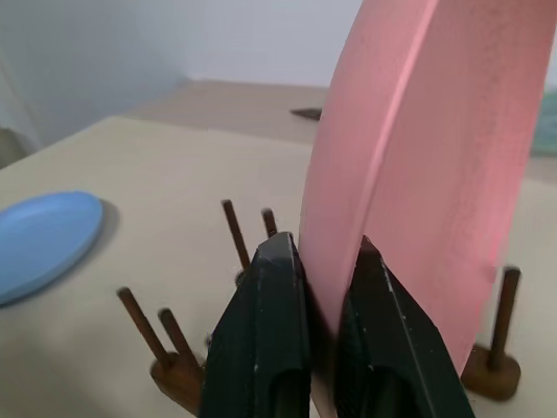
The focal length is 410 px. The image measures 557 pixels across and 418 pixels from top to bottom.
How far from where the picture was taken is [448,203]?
0.180 meters

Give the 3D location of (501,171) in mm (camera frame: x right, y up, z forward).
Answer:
(105, 17, 195)

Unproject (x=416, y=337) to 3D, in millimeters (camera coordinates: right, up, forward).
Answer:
(21, -19, 62)

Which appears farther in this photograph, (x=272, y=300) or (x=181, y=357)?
(x=181, y=357)

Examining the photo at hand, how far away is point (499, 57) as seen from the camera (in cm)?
16.6

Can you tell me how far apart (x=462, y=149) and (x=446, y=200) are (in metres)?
0.022

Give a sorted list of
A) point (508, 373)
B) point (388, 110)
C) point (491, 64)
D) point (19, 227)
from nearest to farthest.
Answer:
point (388, 110) < point (491, 64) < point (508, 373) < point (19, 227)

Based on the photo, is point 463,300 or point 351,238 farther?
point 463,300

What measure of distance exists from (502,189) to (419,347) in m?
0.164

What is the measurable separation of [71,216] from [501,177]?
49.5 cm

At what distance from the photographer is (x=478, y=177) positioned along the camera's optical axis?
0.619 ft

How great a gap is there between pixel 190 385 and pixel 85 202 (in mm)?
349

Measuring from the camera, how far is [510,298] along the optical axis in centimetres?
22.6

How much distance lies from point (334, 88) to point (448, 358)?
0.048m

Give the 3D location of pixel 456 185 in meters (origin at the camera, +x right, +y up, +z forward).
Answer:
(0.077, 0.010, 0.181)

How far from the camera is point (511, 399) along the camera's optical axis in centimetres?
23.4

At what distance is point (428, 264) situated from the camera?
0.588 ft

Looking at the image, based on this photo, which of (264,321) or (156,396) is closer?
(264,321)

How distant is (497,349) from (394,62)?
228mm

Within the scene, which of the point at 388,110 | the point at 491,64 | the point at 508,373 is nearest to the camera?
the point at 388,110

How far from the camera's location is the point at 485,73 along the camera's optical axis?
0.167 m

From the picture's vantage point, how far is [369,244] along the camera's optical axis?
0.076 meters

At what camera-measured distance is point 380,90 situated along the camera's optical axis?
0.062m
